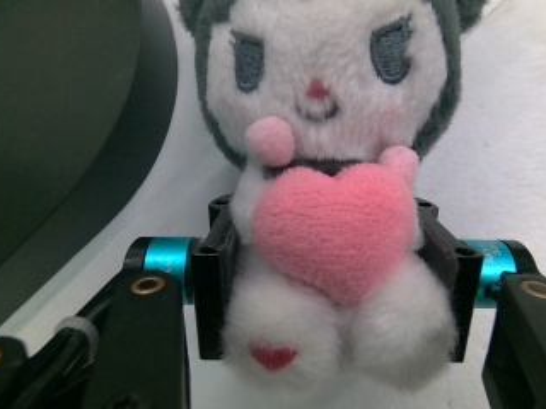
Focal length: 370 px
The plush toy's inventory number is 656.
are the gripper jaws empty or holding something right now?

Holding something

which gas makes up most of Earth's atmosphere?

Nitrogen

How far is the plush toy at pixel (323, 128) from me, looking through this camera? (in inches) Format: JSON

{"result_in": 2.7}

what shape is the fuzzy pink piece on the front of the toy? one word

Heart

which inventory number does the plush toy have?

656

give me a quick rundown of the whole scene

A white and dark grey plush character with a pink heart on its front sits between two black gripper jaws. The gripper has shiny teal parts on both sides. The surface behind is whitish, and a large dark rounded object is partly in view at the left.

